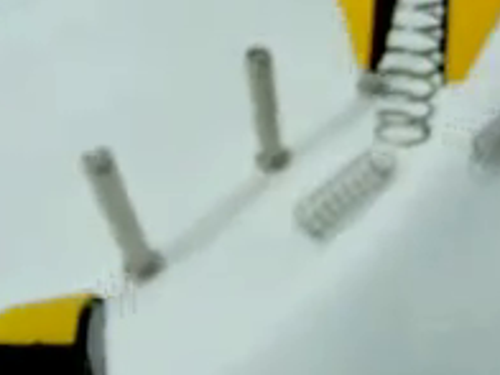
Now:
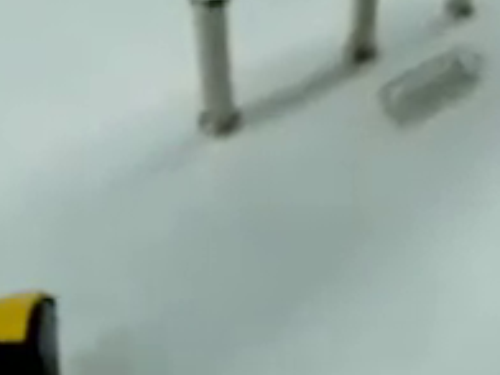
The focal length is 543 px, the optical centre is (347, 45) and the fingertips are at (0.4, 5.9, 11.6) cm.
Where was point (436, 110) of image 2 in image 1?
[355, 220]
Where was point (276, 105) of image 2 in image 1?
[196, 237]
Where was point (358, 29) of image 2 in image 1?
[264, 146]
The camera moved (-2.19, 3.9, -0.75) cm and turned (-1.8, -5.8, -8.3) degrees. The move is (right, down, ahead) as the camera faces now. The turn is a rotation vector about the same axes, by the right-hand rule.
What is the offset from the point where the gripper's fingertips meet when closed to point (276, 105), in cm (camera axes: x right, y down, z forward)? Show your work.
In image 1: (196, 237)
Lens distortion: too large to triangulate
Depth by eye ≈ 22.1 cm
Right of the camera = (x − centre x) × depth / focal length = (276 − 347) × 22.1 / 543 = -2.9 cm
Down from the camera = (y − centre y) × depth / focal length = (105 − 45) × 22.1 / 543 = 2.4 cm
Offset = (right, down, depth) − fingertips = (-2.9, 2.4, 22.1) − (0.4, 5.9, 11.6) = (-3.3, -3.5, 10.5) cm
Would the fingertips close on that exact spot? no
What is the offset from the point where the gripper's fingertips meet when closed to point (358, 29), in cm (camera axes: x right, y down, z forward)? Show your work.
In image 1: (264, 146)
Lens distortion: small
Corrected for the turn = (264, 146) rotated by (1.8, 5.8, 8.3) degrees = (307, 119)
Disparity in y = 119 − 29 = 90 px
Pixels from centre = 119 − 45 = 74 px
Depth = (focal length × move down − pixels from centre × move ahead) / disparity = (543 × 3.9 − 74 × (-0.75)) / 90 = (2117.7 − (-55.5)) / 90 = 2173.2 / 90 = 24.1 cm
Right of the camera = (x − centre x) × depth / focal length = (358 − 347) × 24.1 / 543 = 0.5 cm
Down from the camera = (y − centre y) × depth / focal length = (29 − 45) × 24.1 / 543 = -0.7 cm
Offset = (right, down, depth) − fingertips = (0.5, -0.7, 24.1) − (0.4, 5.9, 11.6) = (0.1, -6.6, 12.5) cm
Would the fingertips close on that exact spot? no
